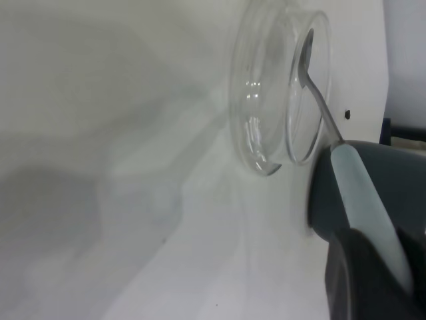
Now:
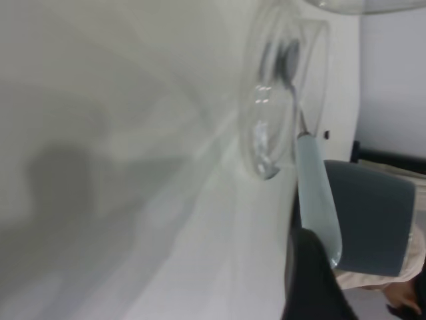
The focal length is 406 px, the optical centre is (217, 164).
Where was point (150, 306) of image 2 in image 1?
[153, 288]
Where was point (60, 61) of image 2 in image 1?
[36, 67]
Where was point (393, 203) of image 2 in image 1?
[411, 182]
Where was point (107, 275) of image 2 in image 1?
[104, 260]
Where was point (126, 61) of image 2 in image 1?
[105, 61]
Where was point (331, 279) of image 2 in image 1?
on the gripper
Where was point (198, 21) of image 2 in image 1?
[181, 16]
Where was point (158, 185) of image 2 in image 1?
[151, 175]
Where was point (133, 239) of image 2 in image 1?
[129, 227]
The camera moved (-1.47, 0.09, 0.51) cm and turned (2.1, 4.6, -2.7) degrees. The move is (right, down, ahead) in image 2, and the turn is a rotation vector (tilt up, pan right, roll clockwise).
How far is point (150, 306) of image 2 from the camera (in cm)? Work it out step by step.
Match in image 1: (153, 288)
Lens distortion: small
With the camera's turn undone = (153, 288) rotated by (-2.1, -4.6, 2.7) degrees = (112, 303)
Disparity in x = 112 - 150 = -38 px
Pixels from centre = 112 - 217 = -105 px
Depth = (focal length · move right - pixels from centre · move ahead) / disparity = (406 · (-1.47) - (-105) · 0.51) / (-38) = (-596.82 - (-53.55)) / (-38) = -543.27 / (-38) = 14.3 cm
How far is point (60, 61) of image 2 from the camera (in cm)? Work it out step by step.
Match in image 1: (36, 67)
Lens distortion: small
With the camera's turn undone = (36, 67) rotated by (-2.1, -4.6, 2.7) degrees = (2, 70)
Disparity in x = 2 - 60 = -58 px
Pixels from centre = 2 - 217 = -215 px
Depth = (focal length · move right - pixels from centre · move ahead) / disparity = (406 · (-1.47) - (-215) · 0.51) / (-58) = (-596.82 - (-109.65)) / (-58) = -487.17 / (-58) = 8.4 cm
